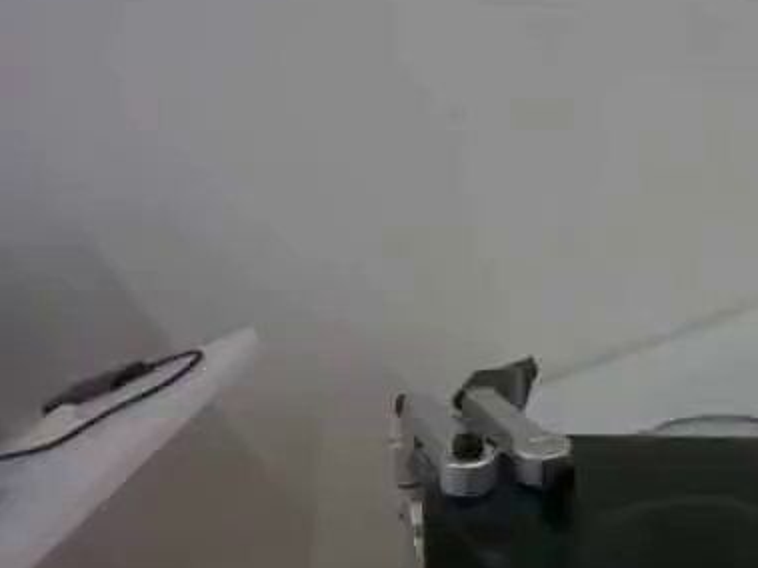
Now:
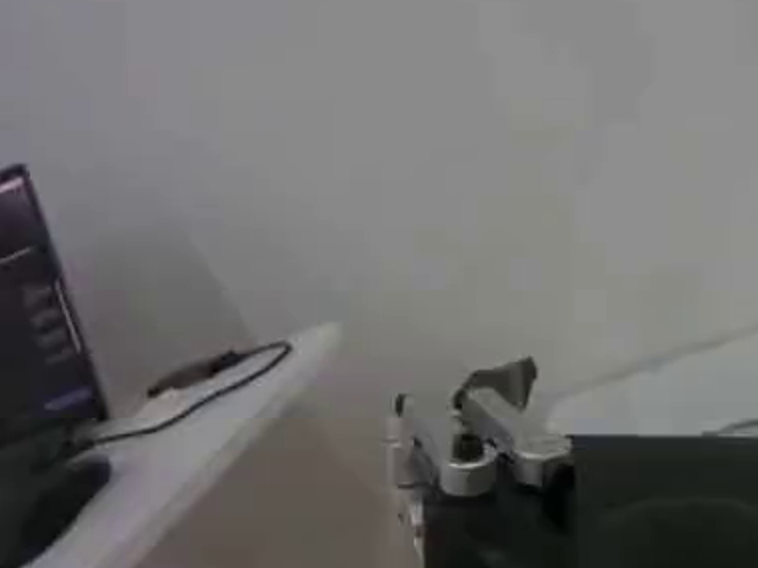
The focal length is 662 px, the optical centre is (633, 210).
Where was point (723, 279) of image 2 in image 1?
[658, 276]
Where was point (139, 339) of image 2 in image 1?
[39, 351]
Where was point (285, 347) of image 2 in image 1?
[195, 356]
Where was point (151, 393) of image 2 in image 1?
[47, 409]
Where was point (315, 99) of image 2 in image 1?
[230, 94]
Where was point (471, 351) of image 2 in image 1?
[406, 353]
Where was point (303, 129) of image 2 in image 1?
[218, 125]
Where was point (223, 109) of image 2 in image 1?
[129, 104]
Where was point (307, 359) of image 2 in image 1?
[218, 367]
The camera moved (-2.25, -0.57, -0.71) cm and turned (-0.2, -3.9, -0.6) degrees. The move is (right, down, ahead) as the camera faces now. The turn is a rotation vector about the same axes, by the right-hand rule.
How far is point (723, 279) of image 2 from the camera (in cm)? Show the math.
Match in image 1: (658, 276)
Lens distortion: small
Without the rotation = (658, 276) rotated by (0.2, 3.9, 0.6) degrees = (703, 274)
Shift in x = 703 − 723 = -20 px
Pixels from centre = 703 − 633 = 70 px
Depth = (focal length × move right − pixels from centre × move ahead) ÷ shift = (662 × (-2.25) − 70 × (-0.71)) ÷ (-20) = (-1489.5 − (-49.7)) ÷ (-20) = -1439.8 ÷ (-20) = 72.0 cm
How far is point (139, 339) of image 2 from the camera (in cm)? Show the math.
Match in image 1: (39, 351)
Lens distortion: small
Without the rotation = (39, 351) rotated by (0.2, 3.9, 0.6) degrees = (115, 335)
Shift in x = 115 − 139 = -24 px
Pixels from centre = 115 − 633 = -518 px
Depth = (focal length × move right − pixels from centre × move ahead) ÷ shift = (662 × (-2.25) − (-518) × (-0.71)) ÷ (-24) = (-1489.5 − 367.78) ÷ (-24) = -1857.28 ÷ (-24) = 77.4 cm
